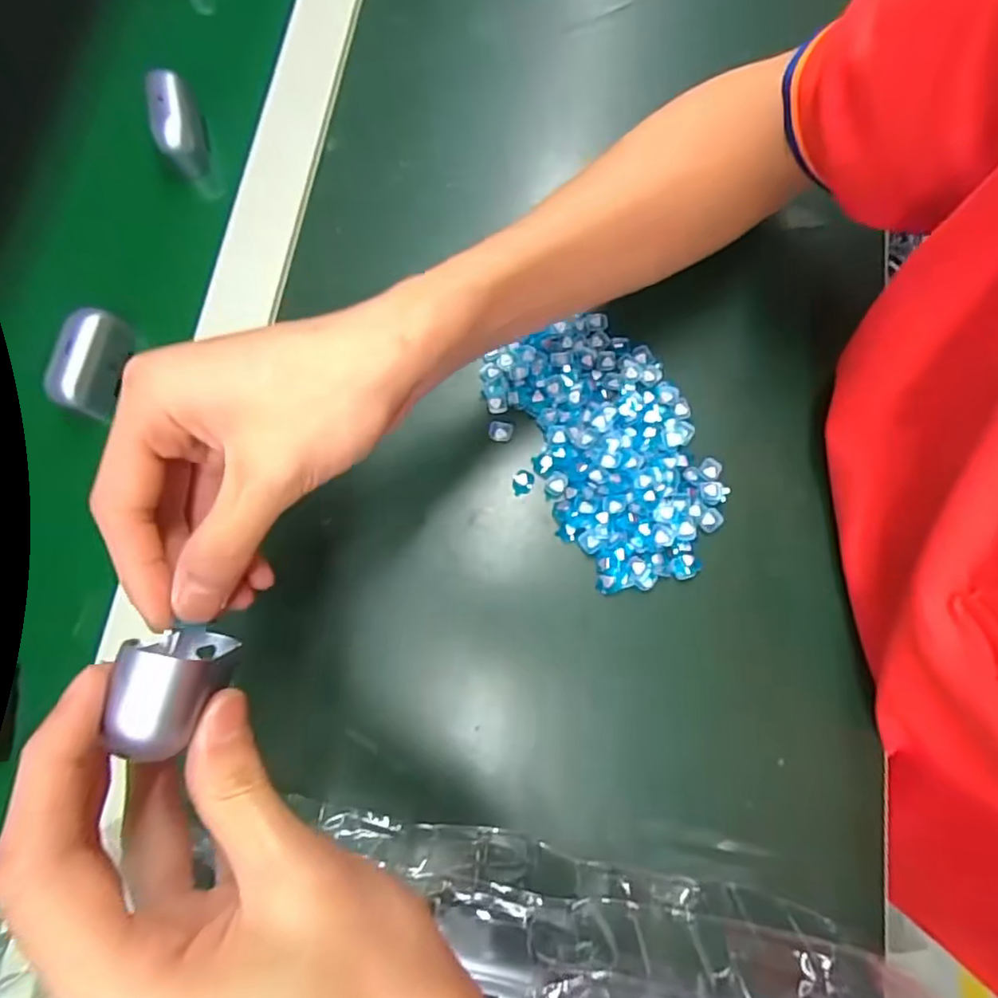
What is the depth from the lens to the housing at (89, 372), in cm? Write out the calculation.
Edge pixels: (105, 310), (71, 411)
True size across the line of sight ≈ 5.9 cm
Size in pixels = √((105 − 71)² + (411 − 310)²) = 107 px
Focal length ≈ 600 px
Depth = focal length × true size ÷ size in pixels = 600 × 5.9 ÷ 107 = 33.1 cm
